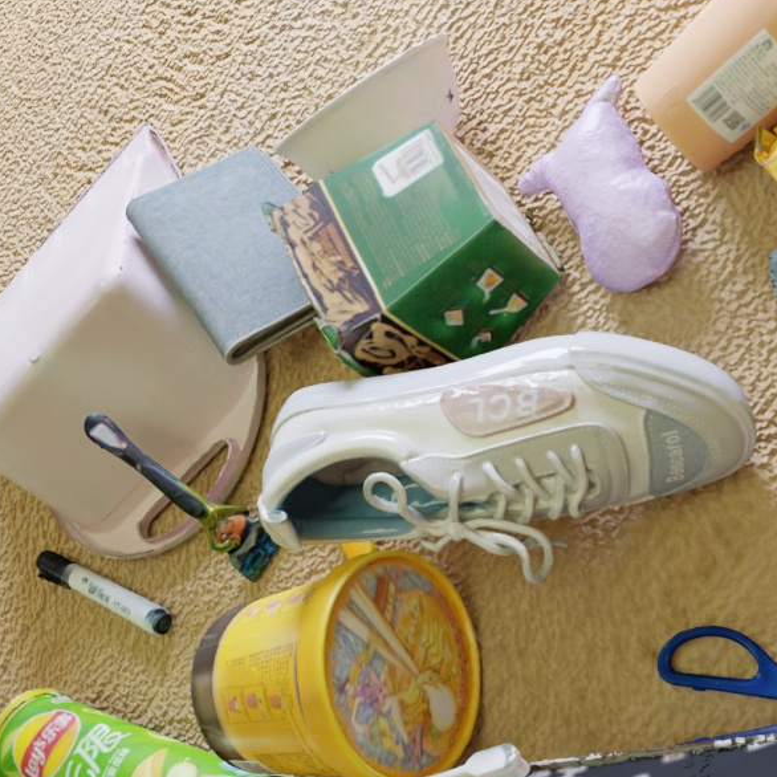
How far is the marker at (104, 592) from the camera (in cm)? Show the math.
Opposite edges: (36, 559), (171, 627)
Real span parallel to the image plane ≈ 10.0 cm
Apparent span = √((171 − 36)² + (627 − 559)²) = 151 px
Focal length ≈ 1220 px
Depth = focal length × real span / apparent span = 1220 × 10.0 / 151 = 80.8 cm
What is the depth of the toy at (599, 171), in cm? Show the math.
Opposite edges: (566, 131), (675, 261)
Real span parallel to the image plane ≈ 9.0 cm
Apparent span = √((675 − 566)² + (261 − 131)²) = 170 px
Depth = focal length × real span / apparent span = 1220 × 9.0 / 170 = 64.6 cm
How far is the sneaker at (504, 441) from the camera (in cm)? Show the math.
Opposite edges: (259, 519), (755, 419)
Real span parallel to the image plane ≈ 23.9 cm
Apparent span = √((755 − 259)² + (519 − 419)²) = 506 px
Depth = focal length × real span / apparent span = 1220 × 23.9 / 506 = 57.6 cm
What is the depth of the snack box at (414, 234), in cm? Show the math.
Opposite edges: (318, 325), (525, 218)
Real span parallel to the image plane ≈ 12.5 cm
Apparent span = √((525 − 318)² + (325 − 218)²) = 233 px
Depth = focal length × real span / apparent span = 1220 × 12.5 / 233 = 65.5 cm
